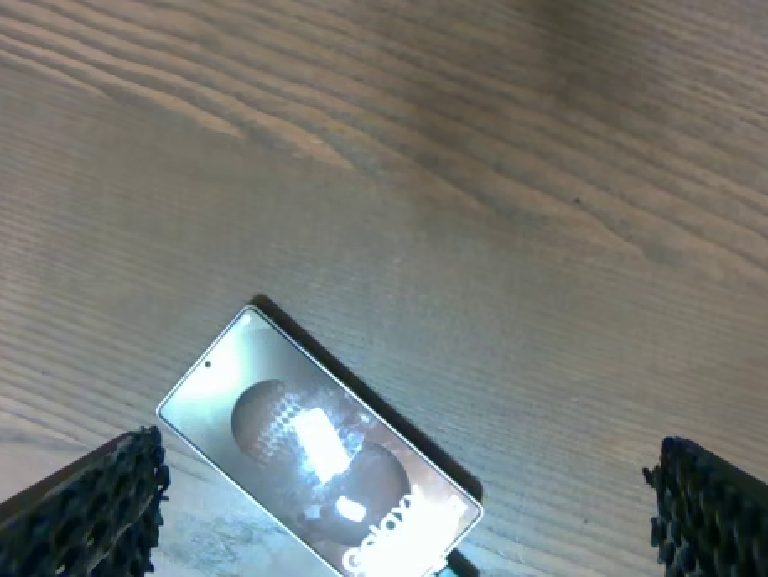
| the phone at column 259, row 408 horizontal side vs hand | left |
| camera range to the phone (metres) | 0.28 |
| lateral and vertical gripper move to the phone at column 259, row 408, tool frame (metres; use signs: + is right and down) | [-0.08, 0.11] |
